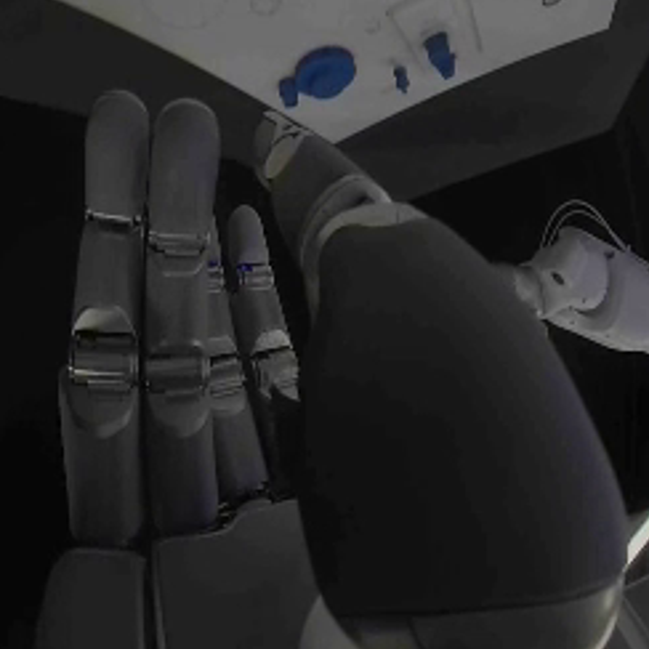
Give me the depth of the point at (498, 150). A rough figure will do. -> 0.60 metres
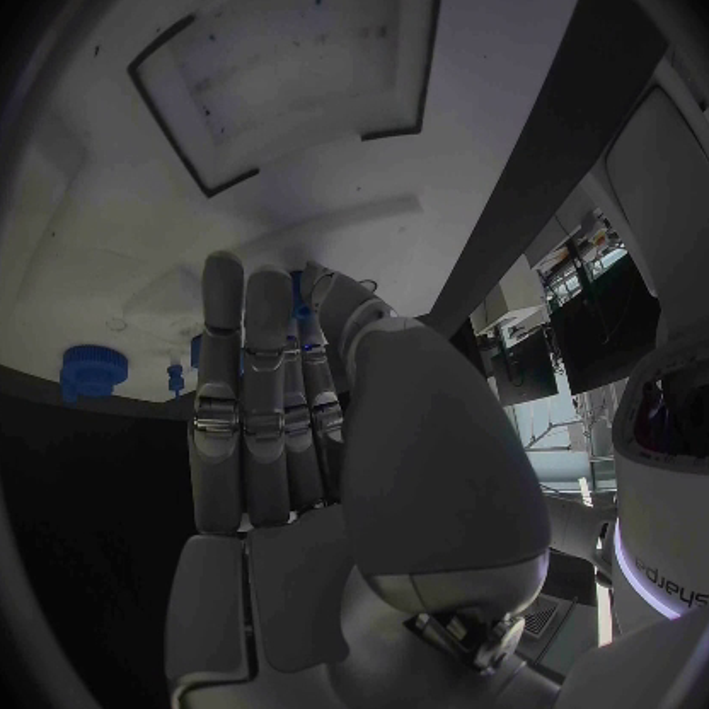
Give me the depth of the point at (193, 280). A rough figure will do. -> 0.10 metres
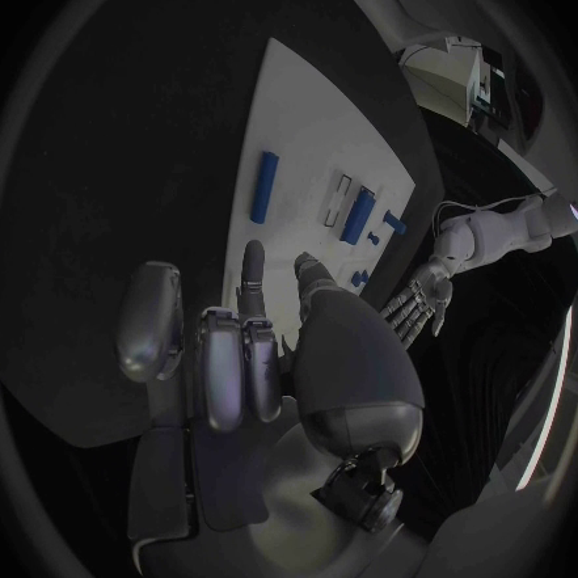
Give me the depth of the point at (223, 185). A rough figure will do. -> 0.13 metres
